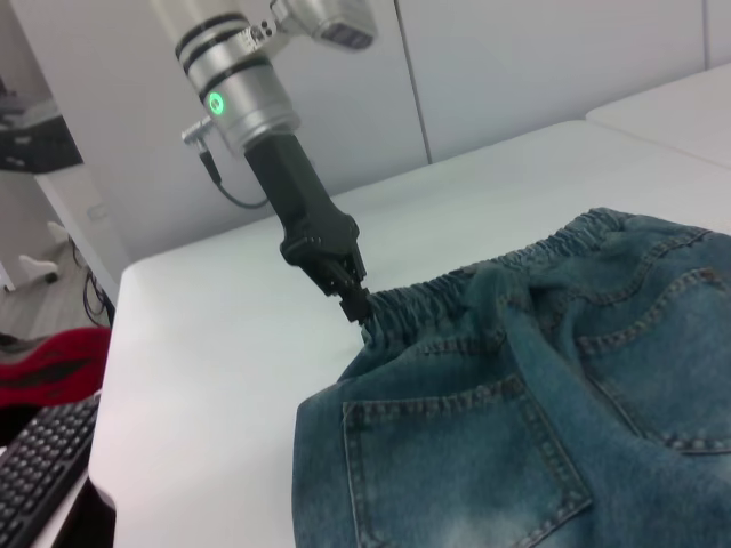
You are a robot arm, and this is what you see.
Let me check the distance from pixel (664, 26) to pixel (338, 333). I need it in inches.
Estimated: 24.5 in.
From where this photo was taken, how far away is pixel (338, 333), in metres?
Somewhere near 0.565 m.
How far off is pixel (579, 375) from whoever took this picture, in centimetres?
About 40.4 cm.
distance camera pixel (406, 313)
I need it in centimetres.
Approximately 51.7 cm.
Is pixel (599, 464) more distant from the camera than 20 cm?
Yes
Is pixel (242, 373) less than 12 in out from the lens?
No
